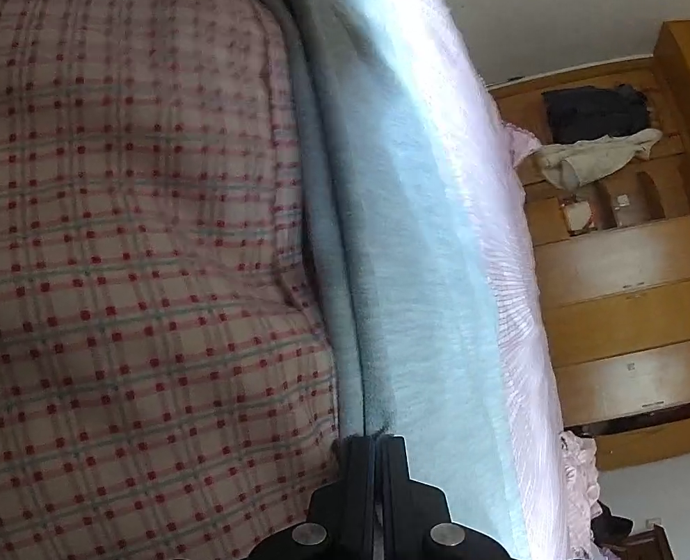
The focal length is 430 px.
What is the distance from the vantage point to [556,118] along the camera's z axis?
2761 millimetres

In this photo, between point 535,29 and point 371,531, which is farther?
point 535,29

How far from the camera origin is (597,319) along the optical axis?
90.70 inches

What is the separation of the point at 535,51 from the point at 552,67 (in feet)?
1.116

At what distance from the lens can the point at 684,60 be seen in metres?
1.975

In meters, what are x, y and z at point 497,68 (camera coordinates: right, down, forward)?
(1.105, -1.649, 2.830)

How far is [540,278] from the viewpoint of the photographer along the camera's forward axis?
249.4 cm

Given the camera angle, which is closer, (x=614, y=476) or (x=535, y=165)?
(x=614, y=476)

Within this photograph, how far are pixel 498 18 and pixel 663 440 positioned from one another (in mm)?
2846

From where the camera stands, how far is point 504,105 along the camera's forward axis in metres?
3.066

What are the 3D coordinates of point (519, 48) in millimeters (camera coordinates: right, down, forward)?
(1179, -1703, 2556)

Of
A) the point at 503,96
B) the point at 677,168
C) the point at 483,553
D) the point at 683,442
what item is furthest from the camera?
the point at 503,96

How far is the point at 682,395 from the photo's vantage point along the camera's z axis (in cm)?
195.6

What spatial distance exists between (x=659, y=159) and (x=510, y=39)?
138.3 centimetres

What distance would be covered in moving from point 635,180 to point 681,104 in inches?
30.47

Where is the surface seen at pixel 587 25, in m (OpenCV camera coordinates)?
(1.580, -1.833, 2.216)

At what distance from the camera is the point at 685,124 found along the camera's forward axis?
7.559 feet

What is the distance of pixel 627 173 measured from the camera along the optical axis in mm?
2581

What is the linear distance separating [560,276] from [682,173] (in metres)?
1.355

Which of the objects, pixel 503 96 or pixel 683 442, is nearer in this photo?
pixel 683 442

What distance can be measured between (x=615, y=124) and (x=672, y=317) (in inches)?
57.31

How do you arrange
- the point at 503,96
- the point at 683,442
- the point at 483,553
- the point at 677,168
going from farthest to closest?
the point at 503,96 → the point at 677,168 → the point at 683,442 → the point at 483,553

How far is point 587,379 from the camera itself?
2.290m
